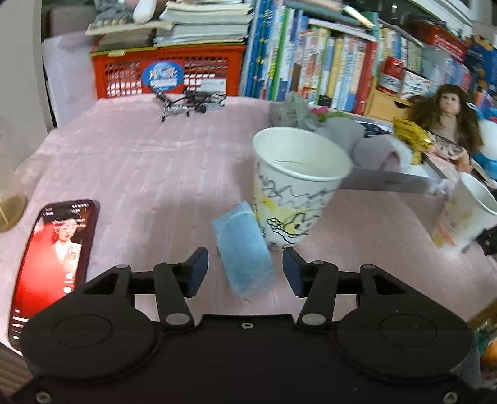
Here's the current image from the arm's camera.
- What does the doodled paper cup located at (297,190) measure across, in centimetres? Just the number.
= 6.4
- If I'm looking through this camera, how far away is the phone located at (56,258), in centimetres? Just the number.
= 14.8
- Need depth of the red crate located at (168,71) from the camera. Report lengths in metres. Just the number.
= 0.474
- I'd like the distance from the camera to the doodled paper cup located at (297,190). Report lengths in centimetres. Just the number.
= 15.1
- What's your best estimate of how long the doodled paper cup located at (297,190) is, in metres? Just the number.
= 0.096
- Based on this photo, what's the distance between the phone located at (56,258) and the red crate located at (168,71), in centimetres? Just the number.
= 47.8
